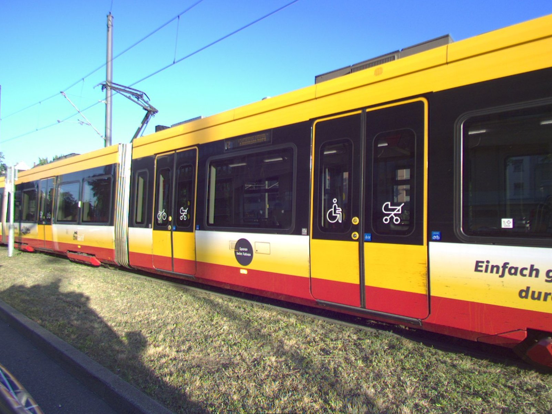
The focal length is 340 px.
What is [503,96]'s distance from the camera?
124 inches

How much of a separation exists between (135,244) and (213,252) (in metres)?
2.78

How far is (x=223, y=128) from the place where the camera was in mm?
5908

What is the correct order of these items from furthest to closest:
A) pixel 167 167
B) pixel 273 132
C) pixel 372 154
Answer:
pixel 167 167, pixel 273 132, pixel 372 154

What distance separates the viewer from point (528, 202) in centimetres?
316

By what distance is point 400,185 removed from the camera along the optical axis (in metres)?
3.79

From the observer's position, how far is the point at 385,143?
4882mm

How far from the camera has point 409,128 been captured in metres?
3.81

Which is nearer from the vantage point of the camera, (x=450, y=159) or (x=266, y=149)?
(x=450, y=159)

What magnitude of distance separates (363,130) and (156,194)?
4940 mm

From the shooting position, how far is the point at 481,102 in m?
3.35

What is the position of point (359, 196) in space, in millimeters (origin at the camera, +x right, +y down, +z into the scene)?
(1028, -121, 4225)

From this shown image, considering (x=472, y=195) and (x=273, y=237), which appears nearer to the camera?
(x=472, y=195)

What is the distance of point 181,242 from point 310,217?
2.98 meters

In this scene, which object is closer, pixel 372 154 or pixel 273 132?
pixel 372 154

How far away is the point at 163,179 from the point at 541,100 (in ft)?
21.5

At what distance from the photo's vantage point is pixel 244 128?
5.54 m

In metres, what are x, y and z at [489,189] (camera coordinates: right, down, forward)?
(2.02, -0.16, 3.25)

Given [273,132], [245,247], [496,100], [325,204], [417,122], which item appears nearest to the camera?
[496,100]

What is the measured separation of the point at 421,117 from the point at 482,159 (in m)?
0.76

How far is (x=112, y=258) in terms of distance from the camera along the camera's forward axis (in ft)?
28.1

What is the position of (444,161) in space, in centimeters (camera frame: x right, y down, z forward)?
(171, -45, 349)

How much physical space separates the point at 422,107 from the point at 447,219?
46.3 inches
